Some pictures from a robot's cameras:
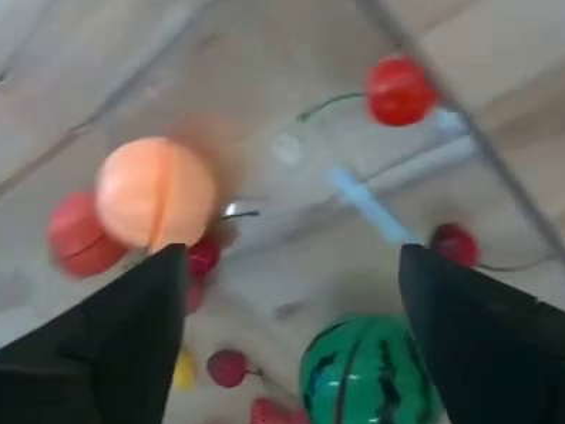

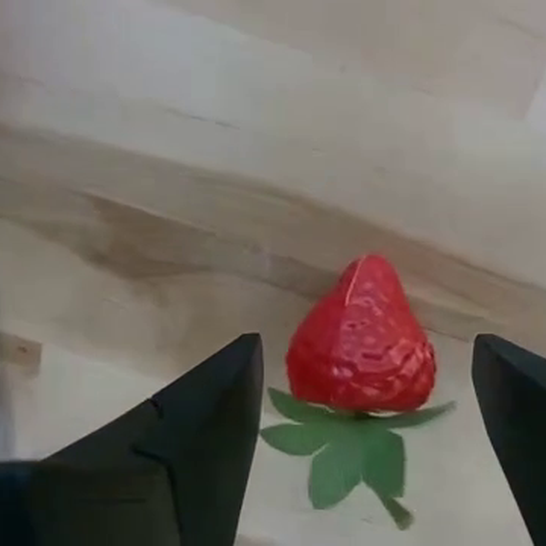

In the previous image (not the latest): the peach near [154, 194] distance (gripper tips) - 0.099 meters.
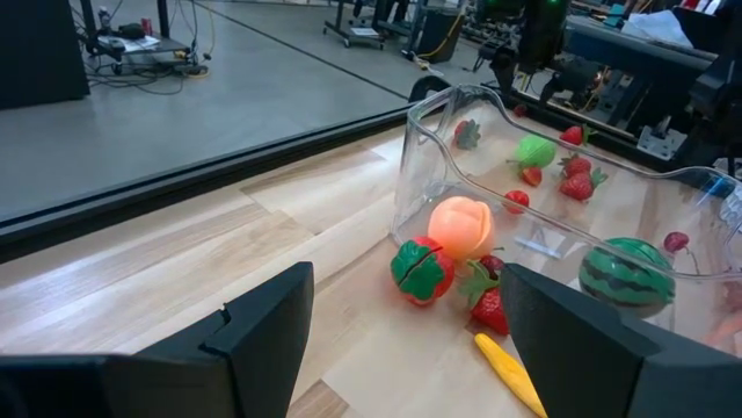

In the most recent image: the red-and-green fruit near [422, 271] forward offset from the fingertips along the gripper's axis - 0.137 meters.
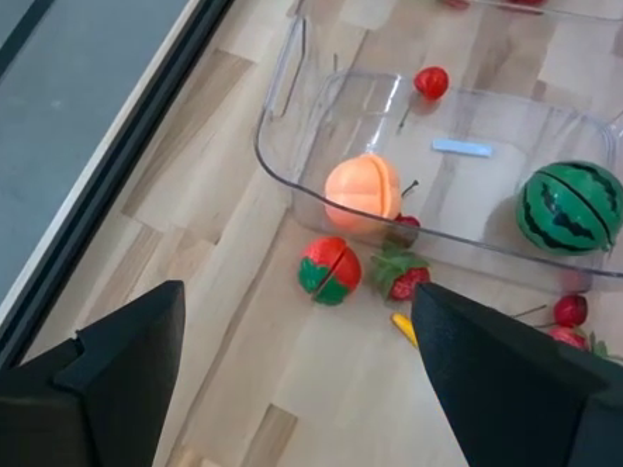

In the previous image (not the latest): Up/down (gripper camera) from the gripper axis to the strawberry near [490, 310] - Down.
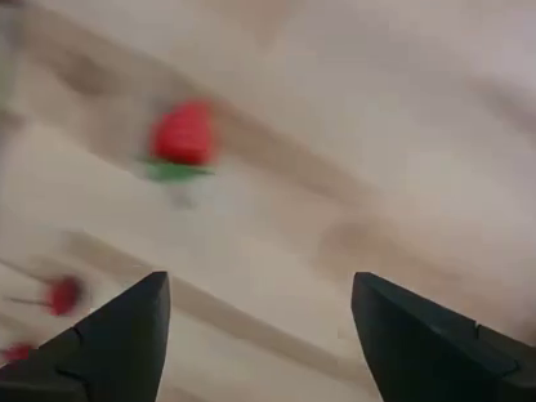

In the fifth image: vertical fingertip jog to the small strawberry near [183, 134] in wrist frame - Up 0.023 meters.
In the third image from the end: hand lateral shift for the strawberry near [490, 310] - Right 0.075 meters.
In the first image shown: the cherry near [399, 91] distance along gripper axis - 0.072 meters.
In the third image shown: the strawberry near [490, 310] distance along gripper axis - 0.137 meters.
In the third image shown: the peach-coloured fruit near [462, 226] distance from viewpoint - 0.275 meters.
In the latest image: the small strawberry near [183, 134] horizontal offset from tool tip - Left 0.034 meters.
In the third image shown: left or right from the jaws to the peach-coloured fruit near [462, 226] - Right.
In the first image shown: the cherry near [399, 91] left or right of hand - Right.
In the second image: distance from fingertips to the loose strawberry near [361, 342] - 0.014 meters.
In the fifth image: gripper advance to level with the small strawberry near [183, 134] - 0.102 meters.
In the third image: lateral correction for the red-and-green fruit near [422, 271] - Right.
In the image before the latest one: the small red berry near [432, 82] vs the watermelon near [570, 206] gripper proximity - The watermelon.
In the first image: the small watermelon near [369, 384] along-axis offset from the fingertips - 0.047 meters.
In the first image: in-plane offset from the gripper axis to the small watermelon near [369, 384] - Right 0.031 meters / down 0.081 meters.
